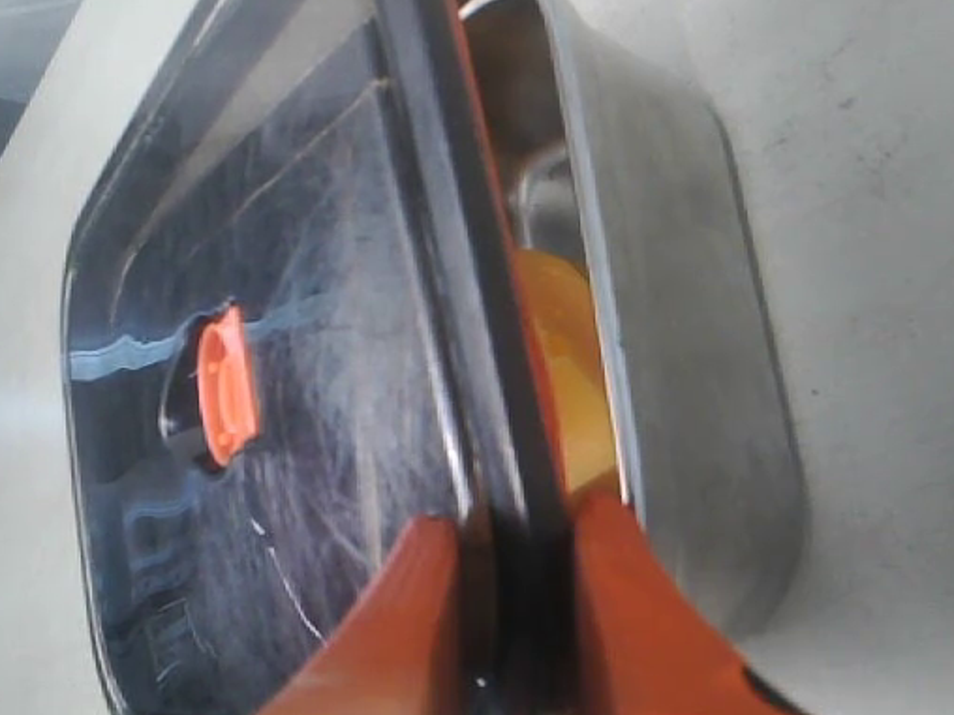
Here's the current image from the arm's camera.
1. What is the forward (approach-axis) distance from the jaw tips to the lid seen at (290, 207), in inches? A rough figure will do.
3 in along the approach axis.
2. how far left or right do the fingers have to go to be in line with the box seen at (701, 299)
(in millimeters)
That's 34 mm to the right.
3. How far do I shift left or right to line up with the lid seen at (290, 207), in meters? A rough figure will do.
Best guess: 0.04 m to the left.
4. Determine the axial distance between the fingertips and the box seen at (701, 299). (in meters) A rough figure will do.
Approximately 0.06 m.
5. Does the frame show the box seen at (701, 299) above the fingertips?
Yes.
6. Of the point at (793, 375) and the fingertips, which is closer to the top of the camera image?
The point at (793, 375) is closer to the top edge than the fingertips.
